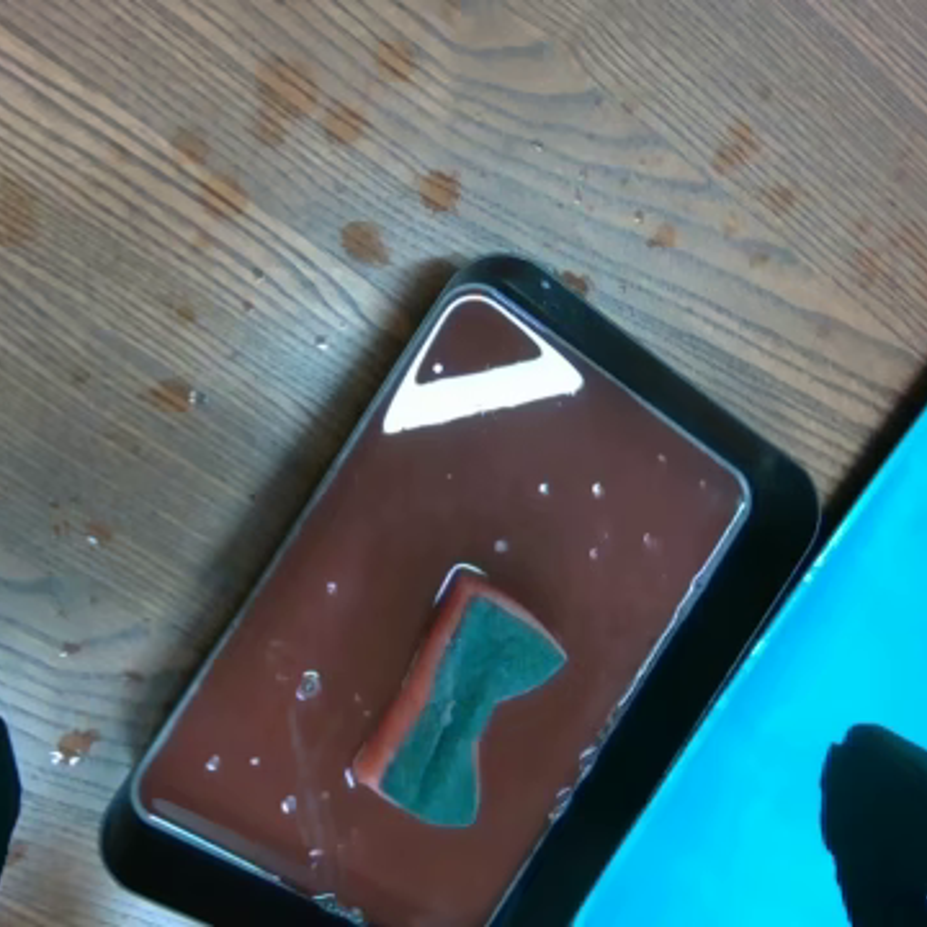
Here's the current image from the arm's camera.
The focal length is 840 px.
Left of the end effector or right of it, where's the sponge?

To grasp the sponge, the jaws have to slide right.

Tell me the along-axis distance from the gripper's tips to the sponge.

To be level with the sponge, the gripper must still advance 8.1 inches.

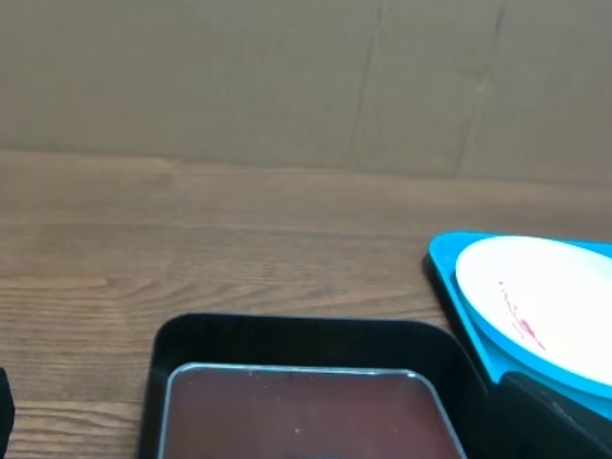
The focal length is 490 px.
Left of the end effector or right of it, where's the white plate located at (591, 323)?

To grasp the white plate located at (591, 323), the jaws have to slide right.

Tell me the along-axis distance from the gripper's tips to the white plate located at (591, 323).

To be level with the white plate located at (591, 323), the gripper must still advance 9.6 inches.

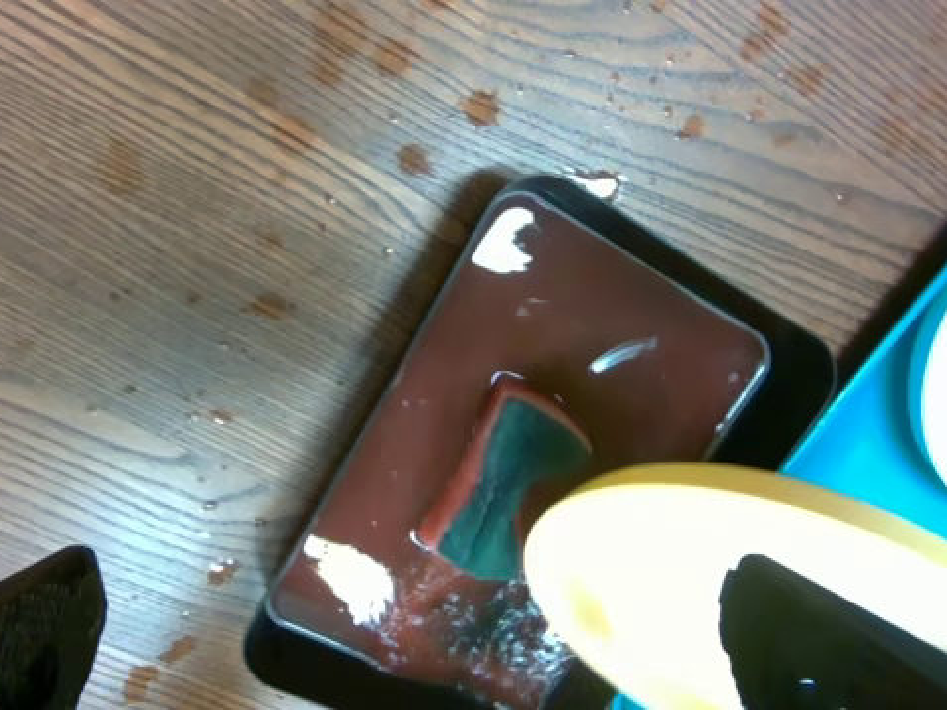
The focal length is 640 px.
Left of the end effector or right of it, where's the black tray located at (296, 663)?

To grasp the black tray, the jaws have to slide left.

Tell me the along-axis distance from the gripper's tips to the black tray.

To be level with the black tray, the gripper must still advance 6.1 inches.

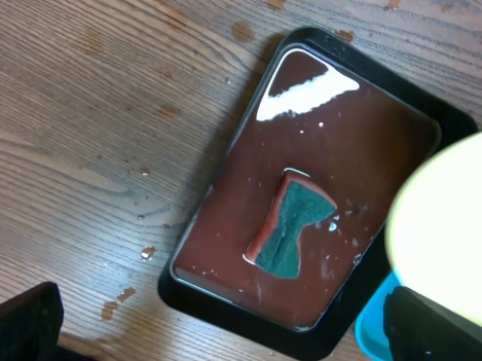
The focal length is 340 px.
Left of the end effector or right of it, where's the sponge?

To grasp the sponge, the jaws have to slide right.

Tell me the along-axis distance from the gripper's tips to the black tray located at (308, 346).

To be level with the black tray, the gripper must still advance 6.6 inches.

